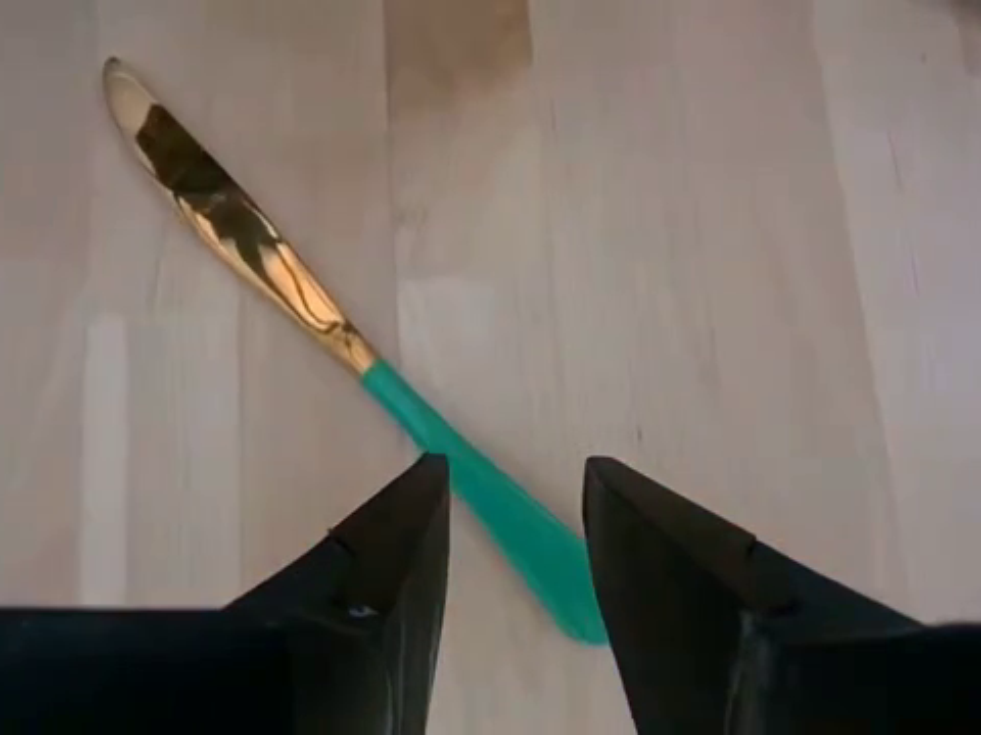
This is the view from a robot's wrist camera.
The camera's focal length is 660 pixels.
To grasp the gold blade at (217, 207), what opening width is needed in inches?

0.8 inches

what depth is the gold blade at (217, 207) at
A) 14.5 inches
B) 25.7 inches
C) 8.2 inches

C) 8.2 inches

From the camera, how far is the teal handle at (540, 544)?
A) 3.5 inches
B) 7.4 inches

B) 7.4 inches

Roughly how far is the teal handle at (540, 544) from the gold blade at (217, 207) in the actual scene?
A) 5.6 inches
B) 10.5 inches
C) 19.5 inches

A) 5.6 inches

